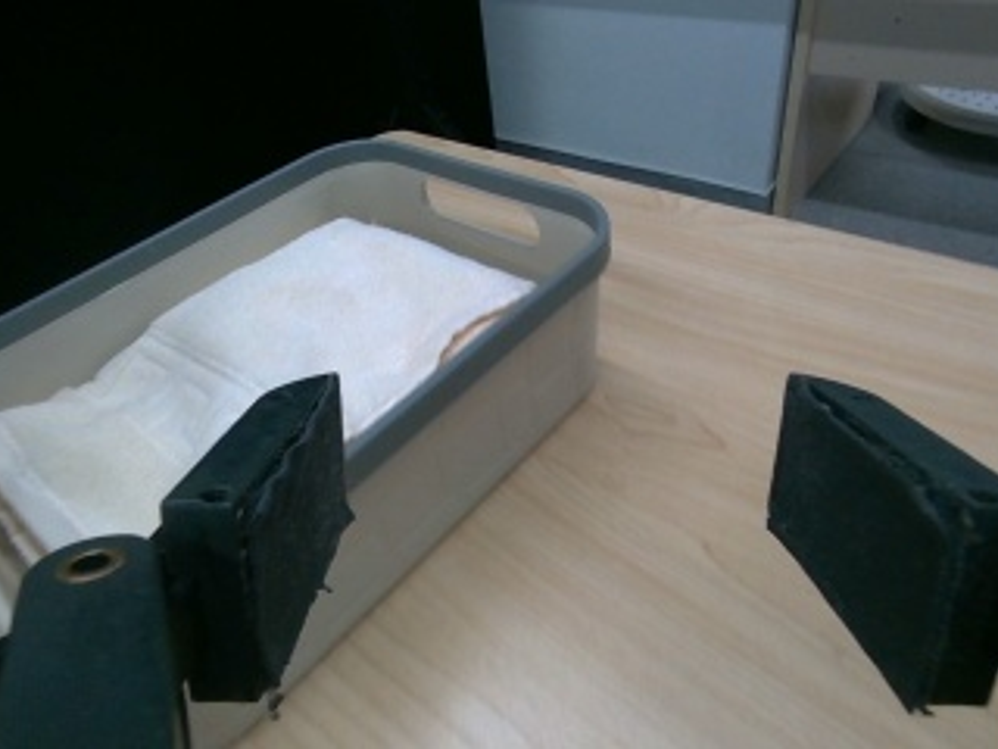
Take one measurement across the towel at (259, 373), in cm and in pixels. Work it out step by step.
Actual span ≈ 22.1 cm
Edge pixels: (1, 524), (462, 256)
Apparent span = √((462 - 1)² + (524 - 256)²) = 533 px
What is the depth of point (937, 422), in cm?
28.8
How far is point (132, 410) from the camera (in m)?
0.289
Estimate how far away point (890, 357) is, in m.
0.320
